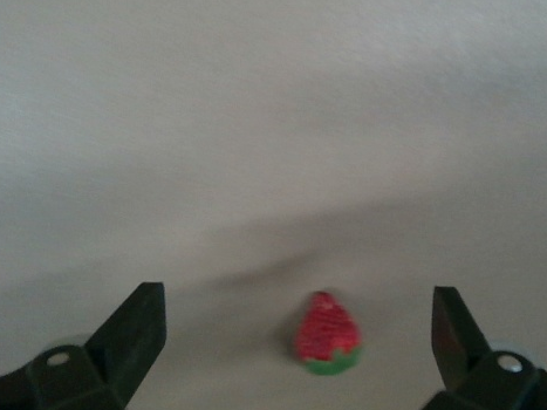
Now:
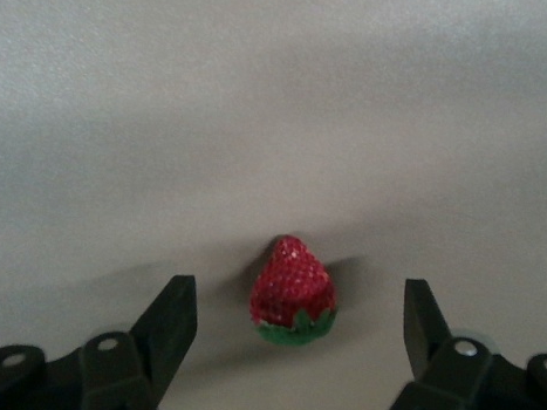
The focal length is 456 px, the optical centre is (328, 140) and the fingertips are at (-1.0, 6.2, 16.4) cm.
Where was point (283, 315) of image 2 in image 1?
[322, 352]
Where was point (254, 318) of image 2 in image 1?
[299, 355]
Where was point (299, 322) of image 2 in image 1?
[335, 356]
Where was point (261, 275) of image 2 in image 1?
[303, 323]
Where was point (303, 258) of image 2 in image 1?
[335, 308]
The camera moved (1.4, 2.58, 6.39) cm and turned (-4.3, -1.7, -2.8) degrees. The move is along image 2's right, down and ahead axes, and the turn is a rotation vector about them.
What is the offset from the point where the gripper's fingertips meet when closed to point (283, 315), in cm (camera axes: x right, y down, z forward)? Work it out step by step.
In image 1: (322, 352)
Lens distortion: small
Without the rotation = (322, 352) rotated by (4.3, 1.7, 2.8) degrees = (326, 311)
Shift in x = 326 − 283 = 43 px
Pixels from centre = 326 − 328 = -2 px
Depth = (focal length × move right − pixels from centre × move ahead) / shift = (456 × 1.4 − (-2) × 6.39) / 43 = (638.4 − (-12.78)) / 43 = 651.18 / 43 = 15.1 cm
Right of the camera = (x − centre x) × depth / focal length = (283 − 328) × 15.1 / 456 = -1.5 cm
Down from the camera = (y − centre y) × depth / focal length = (315 − 140) × 15.1 / 456 = 5.8 cm
Offset = (right, down, depth) − fingertips = (-1.5, 5.8, 15.1) − (-1.0, 6.2, 16.4) = (-0.5, -0.4, -1.3) cm
Between the fingers? yes
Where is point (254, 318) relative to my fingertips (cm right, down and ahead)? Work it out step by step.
In image 1: (299, 355)
Lens distortion: small
Without the rotation = (299, 355) rotated by (4.3, 1.7, 2.8) degrees = (304, 313)
Shift in x = 304 − 254 = 50 px
Pixels from centre = 304 − 328 = -24 px
Depth = (focal length × move right − pixels from centre × move ahead) / shift = (456 × 1.4 − (-24) × 6.39) / 50 = (638.4 − (-153.36)) / 50 = 791.76 / 50 = 15.8 cm
Right of the camera = (x − centre x) × depth / focal length = (254 − 328) × 15.8 / 456 = -2.6 cm
Down from the camera = (y − centre y) × depth / focal length = (318 − 140) × 15.8 / 456 = 6.2 cm
Offset = (right, down, depth) − fingertips = (-2.6, 6.2, 15.8) − (-1.0, 6.2, 16.4) = (-1.6, 0.0, -0.6) cm
Between the fingers? yes
